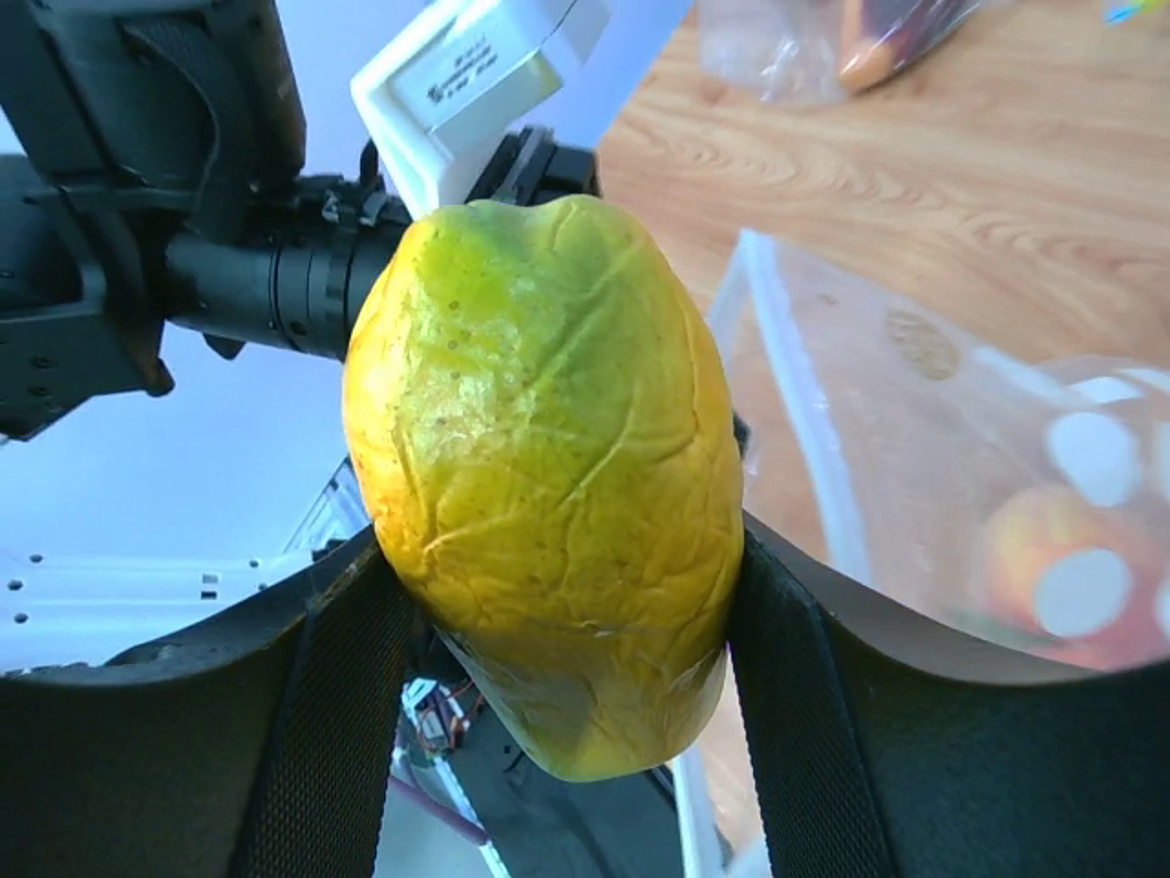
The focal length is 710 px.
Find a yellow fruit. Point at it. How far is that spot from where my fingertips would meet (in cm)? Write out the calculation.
Where the fingertips would meet: pixel (571, 533), depth ≈ 14.9 cm
Yellow fruit: pixel (538, 403), depth ≈ 9.1 cm
Forward = object depth − fingertip depth = 9.1 − 14.9 = -5.8 cm
Right of the fingertips ≈ -0.4 cm
Down from the fingertips ≈ -2.4 cm
Total distance = √(forward² + right² + down²) = √((-5.8)² + (-0.4)² + (-2.4)²) = 6.3 cm
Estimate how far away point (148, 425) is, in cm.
64.3
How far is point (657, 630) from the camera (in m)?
0.106
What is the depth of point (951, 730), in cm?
5.8
